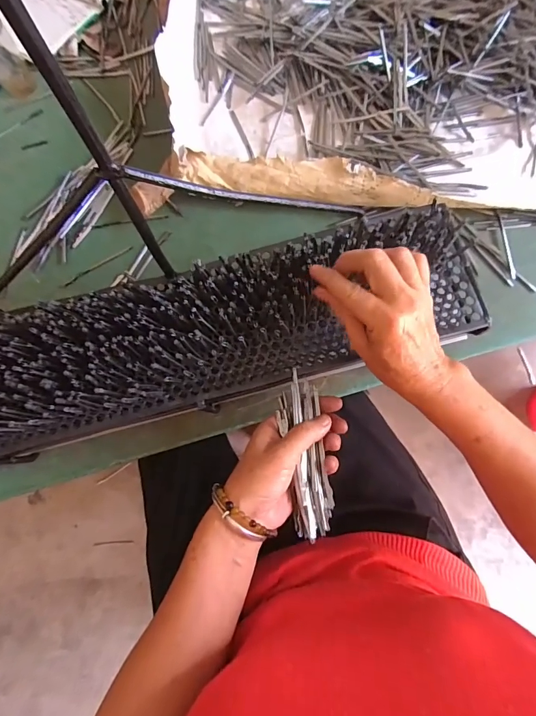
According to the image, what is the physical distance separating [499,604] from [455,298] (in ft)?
3.10

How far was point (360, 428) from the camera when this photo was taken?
0.50 m

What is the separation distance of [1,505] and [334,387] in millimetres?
1034

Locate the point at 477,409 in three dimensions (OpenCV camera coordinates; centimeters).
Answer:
(16.6, 4.1, 29.4)

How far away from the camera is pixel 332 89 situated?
521mm

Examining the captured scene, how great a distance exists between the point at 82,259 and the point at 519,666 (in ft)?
1.90

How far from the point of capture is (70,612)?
0.98m

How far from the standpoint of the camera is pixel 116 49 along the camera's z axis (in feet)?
1.84

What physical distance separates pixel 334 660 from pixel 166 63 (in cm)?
63.4

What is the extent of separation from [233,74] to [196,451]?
0.55 m

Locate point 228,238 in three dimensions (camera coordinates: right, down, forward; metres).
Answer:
(-0.053, -0.160, 0.496)

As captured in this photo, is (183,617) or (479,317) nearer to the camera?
(183,617)

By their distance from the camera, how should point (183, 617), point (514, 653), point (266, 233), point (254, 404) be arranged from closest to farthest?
point (514, 653) < point (183, 617) < point (254, 404) < point (266, 233)

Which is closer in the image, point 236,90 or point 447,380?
point 447,380

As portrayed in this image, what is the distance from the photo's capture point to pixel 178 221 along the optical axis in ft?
1.65

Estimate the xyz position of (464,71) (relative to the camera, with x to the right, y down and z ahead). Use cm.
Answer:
(27.0, -39.3, 49.5)

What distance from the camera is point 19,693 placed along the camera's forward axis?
3.093 feet

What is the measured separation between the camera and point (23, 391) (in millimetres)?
341

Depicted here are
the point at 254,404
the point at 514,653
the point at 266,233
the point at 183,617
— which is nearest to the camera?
the point at 514,653

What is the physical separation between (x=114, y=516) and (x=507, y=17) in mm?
1265

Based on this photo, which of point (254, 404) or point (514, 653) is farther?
point (254, 404)

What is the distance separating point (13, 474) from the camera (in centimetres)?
46.5

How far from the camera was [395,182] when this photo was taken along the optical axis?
0.44 metres
